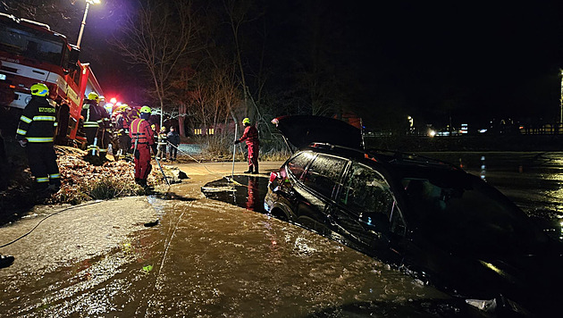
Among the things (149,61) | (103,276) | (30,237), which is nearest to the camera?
(103,276)

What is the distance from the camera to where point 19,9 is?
12414mm

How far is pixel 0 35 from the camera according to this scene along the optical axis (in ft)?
32.5

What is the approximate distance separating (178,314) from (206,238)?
200cm

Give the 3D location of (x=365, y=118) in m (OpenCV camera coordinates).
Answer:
(7.48, -3.64, 33.12)

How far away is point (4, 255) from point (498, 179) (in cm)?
1291

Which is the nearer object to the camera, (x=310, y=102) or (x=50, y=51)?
(x=50, y=51)

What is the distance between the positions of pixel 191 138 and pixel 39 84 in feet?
85.9

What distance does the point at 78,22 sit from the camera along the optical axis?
18984 mm

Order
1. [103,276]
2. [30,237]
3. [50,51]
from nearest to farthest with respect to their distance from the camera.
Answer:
[103,276] < [30,237] < [50,51]

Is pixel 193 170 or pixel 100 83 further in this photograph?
pixel 100 83

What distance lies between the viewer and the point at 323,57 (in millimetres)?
27781

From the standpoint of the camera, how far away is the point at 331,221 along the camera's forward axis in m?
3.98

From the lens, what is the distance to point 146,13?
789 inches

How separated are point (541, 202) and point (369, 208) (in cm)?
601

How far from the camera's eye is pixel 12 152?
882cm

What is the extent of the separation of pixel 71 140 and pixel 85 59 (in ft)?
48.2

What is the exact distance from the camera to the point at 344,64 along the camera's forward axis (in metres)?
28.3

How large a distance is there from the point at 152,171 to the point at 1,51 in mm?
4945

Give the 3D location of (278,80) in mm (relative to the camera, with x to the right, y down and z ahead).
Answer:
(-236, -5904, 27922)

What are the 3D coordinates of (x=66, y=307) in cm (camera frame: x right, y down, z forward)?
(-173, 120, 298)

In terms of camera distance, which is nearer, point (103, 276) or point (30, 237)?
point (103, 276)

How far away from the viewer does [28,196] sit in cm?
668
